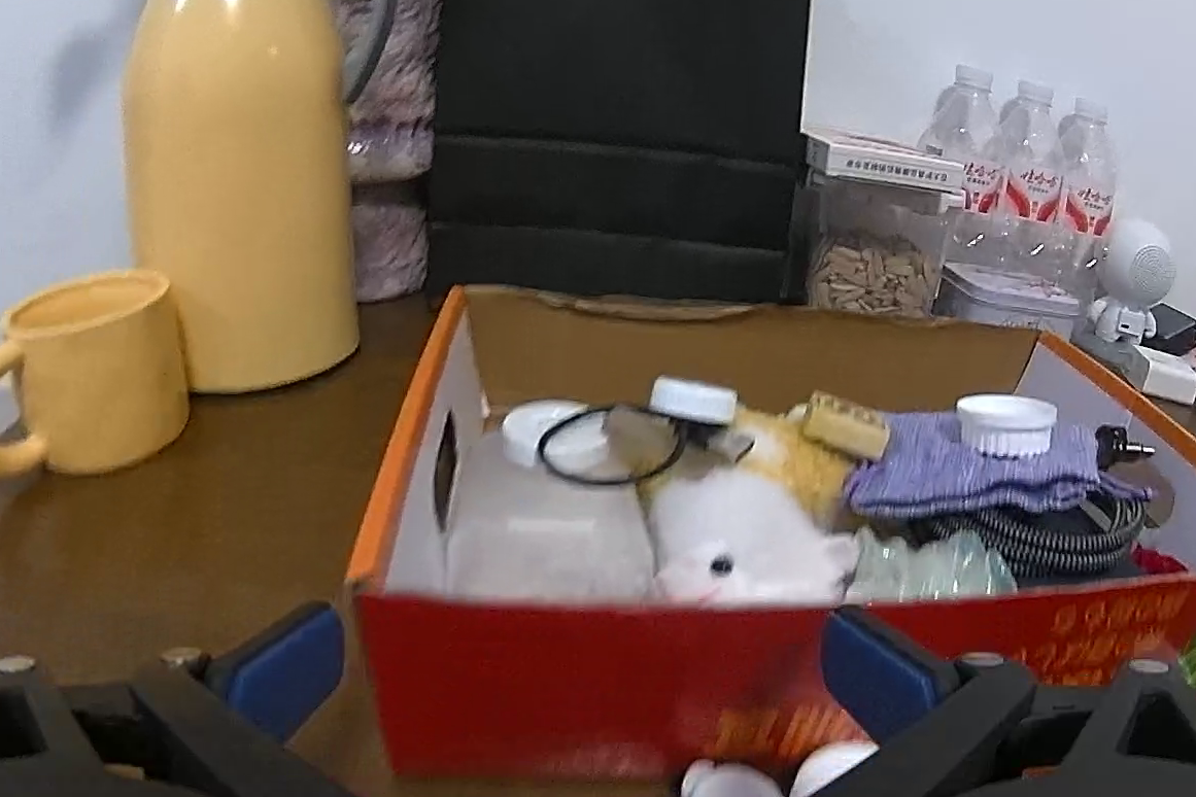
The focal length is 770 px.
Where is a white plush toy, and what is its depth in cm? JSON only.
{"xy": [739, 544], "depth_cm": 23.0}
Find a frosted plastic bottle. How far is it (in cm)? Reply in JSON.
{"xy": [543, 533], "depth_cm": 23.5}
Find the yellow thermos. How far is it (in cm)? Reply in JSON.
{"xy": [239, 142], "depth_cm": 35.6}
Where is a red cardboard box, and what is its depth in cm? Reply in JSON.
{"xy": [543, 678], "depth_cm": 17.6}
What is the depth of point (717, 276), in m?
0.517
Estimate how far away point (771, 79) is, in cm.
45.0
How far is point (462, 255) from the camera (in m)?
0.539
